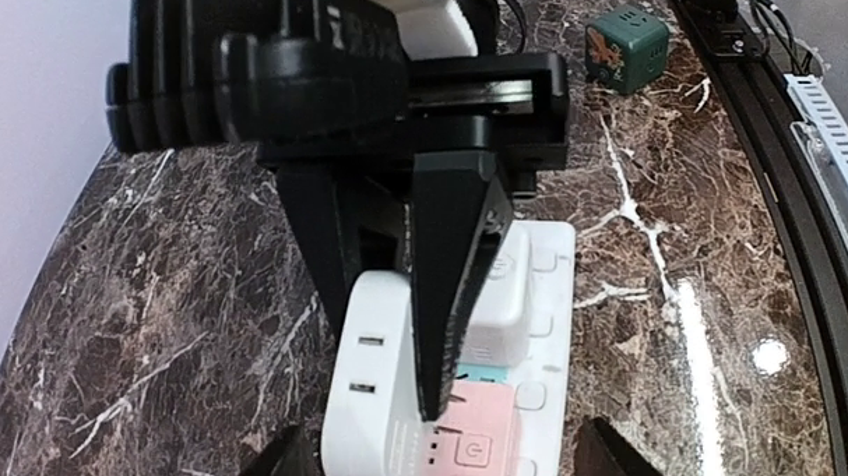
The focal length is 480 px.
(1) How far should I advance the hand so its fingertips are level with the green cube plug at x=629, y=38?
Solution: Approx. 32.4 centimetres.
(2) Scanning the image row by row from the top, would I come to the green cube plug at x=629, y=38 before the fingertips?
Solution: Yes.
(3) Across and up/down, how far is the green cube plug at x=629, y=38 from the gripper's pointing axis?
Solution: You'd move 15.7 centimetres to the right and 5.8 centimetres up.
